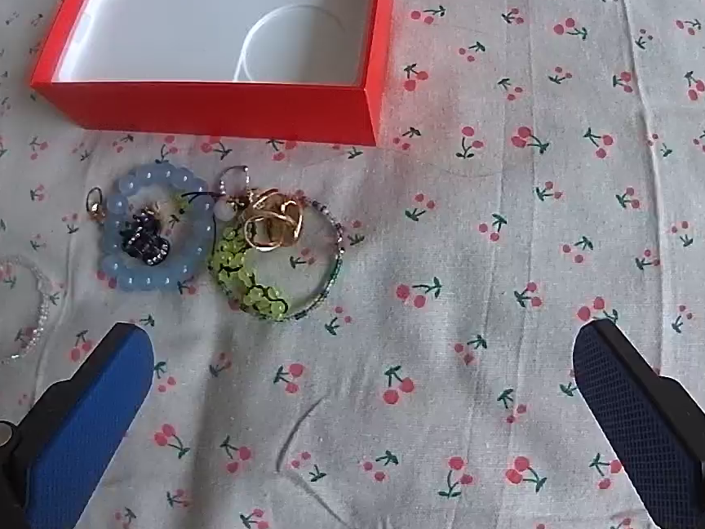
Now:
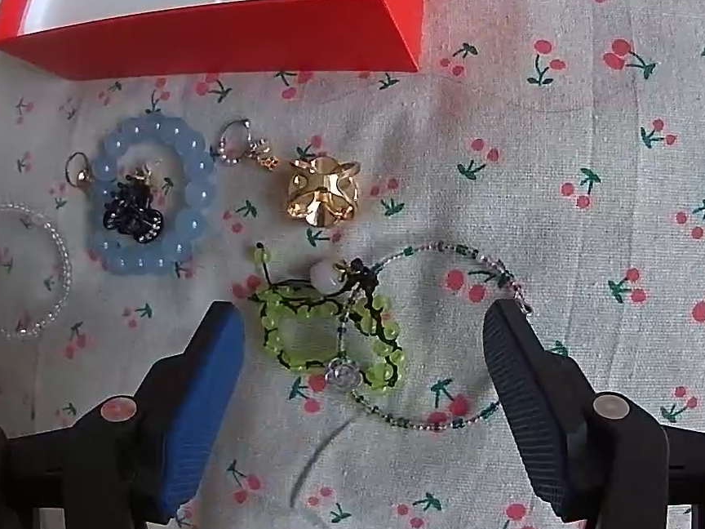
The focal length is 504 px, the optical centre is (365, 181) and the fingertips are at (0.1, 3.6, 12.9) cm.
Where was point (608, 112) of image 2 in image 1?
[512, 176]
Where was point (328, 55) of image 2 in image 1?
[318, 130]
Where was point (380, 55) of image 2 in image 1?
[351, 133]
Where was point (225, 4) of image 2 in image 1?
[243, 84]
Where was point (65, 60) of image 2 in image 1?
[94, 110]
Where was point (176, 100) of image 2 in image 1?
[183, 154]
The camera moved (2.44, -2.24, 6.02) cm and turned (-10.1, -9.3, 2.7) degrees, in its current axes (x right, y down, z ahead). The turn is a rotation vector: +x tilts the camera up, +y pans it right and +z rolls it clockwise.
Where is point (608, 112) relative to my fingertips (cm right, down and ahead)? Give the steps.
In image 1: (512, 176)
Lens distortion: too large to triangulate
Estimated depth: about 14.7 cm
Right of the camera: about 7.8 cm
Down from the camera: about -2.2 cm
From the fingertips = (right, down, depth) - fingertips = (7.8, -2.2, 14.7) - (0.1, 3.6, 12.9) = (7.7, -5.8, 1.8) cm
Is that point where the fingertips would close? no
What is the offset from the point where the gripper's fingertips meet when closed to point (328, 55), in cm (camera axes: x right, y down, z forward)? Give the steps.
In image 1: (318, 130)
Lens distortion: small
Corrected for the turn = (318, 130) rotated by (10.1, 9.3, -2.7) degrees = (395, 38)
Parallax in x = 395 - 328 = 67 px
Pixels from centre = 395 - 365 = 30 px
Depth = (focal length * move right - pixels from centre * move ahead) / parallax = (504 * 2.44 - 30 * 6.02) / 67 = (1229.76 - 180.6) / 67 = 1049.16 / 67 = 15.7 cm
Right of the camera = (x - centre x) * depth / focal length = (328 - 365) * 15.7 / 504 = -1.2 cm
Down from the camera = (y - centre y) * depth / focal length = (55 - 181) * 15.7 / 504 = -3.9 cm
From the fingertips = (right, down, depth) - fingertips = (-1.2, -3.9, 15.7) - (0.1, 3.6, 12.9) = (-1.3, -7.5, 2.8) cm
Is that point where the fingertips would close? no
